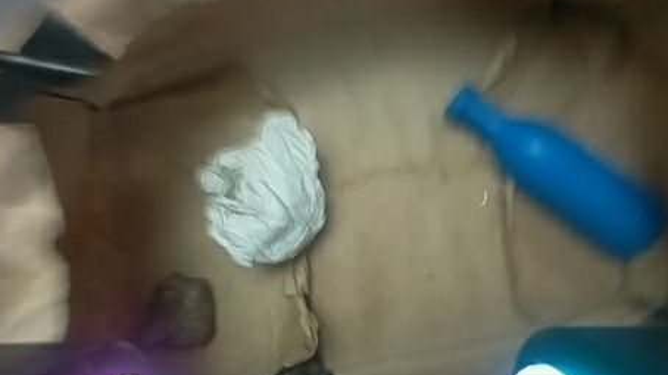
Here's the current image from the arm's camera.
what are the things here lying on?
They're lying on a creased brown surface that looks like paper or cardboard.

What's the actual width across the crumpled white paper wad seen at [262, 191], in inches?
It's about 2.2 in across.

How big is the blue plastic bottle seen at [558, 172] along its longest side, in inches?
Probably 4.3 in.

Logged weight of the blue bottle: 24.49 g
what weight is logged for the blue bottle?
The blue bottle's logged weight is 24.49 g.

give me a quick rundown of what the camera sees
A blue bottle lies on its side at the right, and a crumpled white wad sits left of centre. A small dark brown lump is at the lower left. They're all on a wrinkled brown surface, and the picture is a bit blurry.

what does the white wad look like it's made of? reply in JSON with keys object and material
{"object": "white wad", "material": "thin crumpled paper or tissue"}

